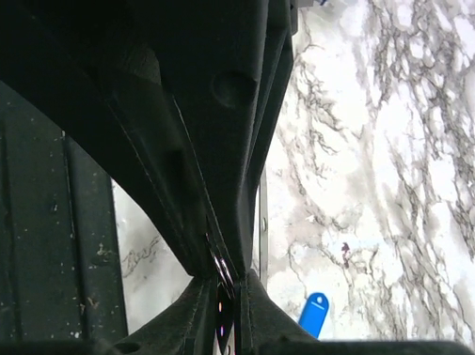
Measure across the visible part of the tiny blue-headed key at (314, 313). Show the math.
True size ≈ 2.2 cm
Edge pixels: (303, 309), (325, 317)
Size in pixels = √((325 − 303)² + (317 − 309)²) = 23 px
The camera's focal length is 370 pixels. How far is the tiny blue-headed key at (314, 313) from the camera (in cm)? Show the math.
Distance from the camera = focal length × true size ÷ size in pixels = 370 × 2.2 ÷ 23 = 35.4 cm
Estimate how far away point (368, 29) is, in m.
0.42
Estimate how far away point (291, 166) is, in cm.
35.5
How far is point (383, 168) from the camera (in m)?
0.39
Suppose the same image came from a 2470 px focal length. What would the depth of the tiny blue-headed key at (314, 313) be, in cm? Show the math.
Distance from the camera = focal length × true size ÷ size in pixels = 2470 × 2.2 ÷ 23 = 236.3 cm
